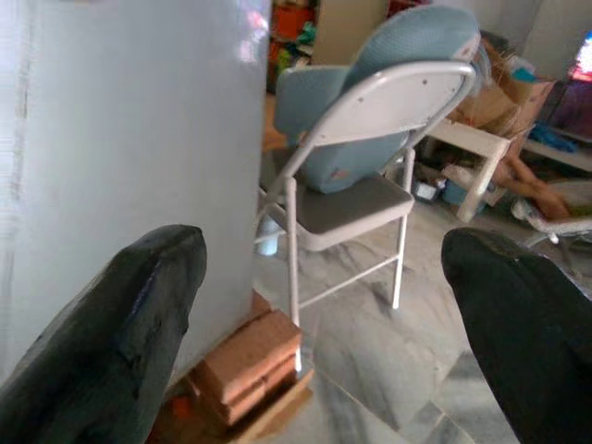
Input: At which pixel can you see the folding chair, and how far away, in cm?
Output: (x=361, y=157), 83.4 centimeters
